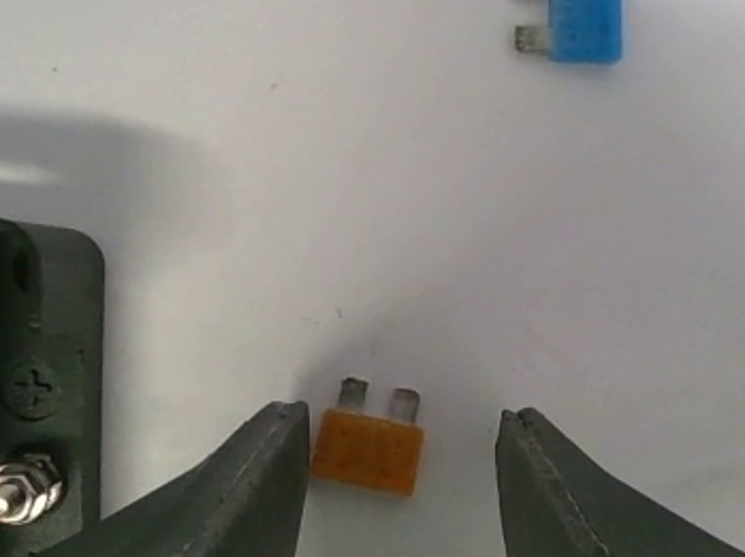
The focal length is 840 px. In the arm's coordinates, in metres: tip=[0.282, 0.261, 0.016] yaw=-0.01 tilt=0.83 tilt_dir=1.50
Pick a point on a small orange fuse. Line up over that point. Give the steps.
Small orange fuse: at (366, 451)
Where the gripper would land: (385, 423)
Error right in the image ≈ -0.003 m
Error up in the image ≈ -0.005 m
Image right, in the arm's axes = (cos(yaw), sin(yaw)) = (cos(-0.01), sin(-0.01)) = (1.000, -0.010)
Image up, in the arm's axes = (-sin(yaw), cos(yaw)) = (0.010, 1.000)
Move = error right * image right + error up * image up = -0.003 * (1.000, -0.010) + (-0.005) * (0.010, 1.000) = (-0.003, -0.005) m
New position = tip + move = (0.282, 0.261) + (-0.003, -0.005) = (0.279, 0.256) m
Length of the move = sqrt((-0.003)^2 + (-0.005)^2) = 0.006 m
Lined up before the move (within 0.02 m)? 0.006 < 0.02, so yes
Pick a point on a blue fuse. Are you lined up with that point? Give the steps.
Blue fuse: at (585, 30)
Where the gripper would land: (385, 423)
Error right in the image ≈ 0.035 m
Error up in the image ≈ 0.069 m
Image right, in the arm's axes = (cos(yaw), sin(yaw)) = (cos(-0.01), sin(-0.01)) = (1.000, -0.010)
Image up, in the arm's axes = (-sin(yaw), cos(yaw)) = (0.010, 1.000)
Move = error right * image right + error up * image up = 0.035 * (1.000, -0.010) + 0.069 * (0.010, 1.000) = (0.036, 0.069) m
New position = tip + move = (0.282, 0.261) + (0.036, 0.069) = (0.318, 0.330) m
Length of the move = sqrt(0.036^2 + 0.069^2) = 0.078 m
Lined up (within 0.02 m)? 0.078 >= 0.02, so no
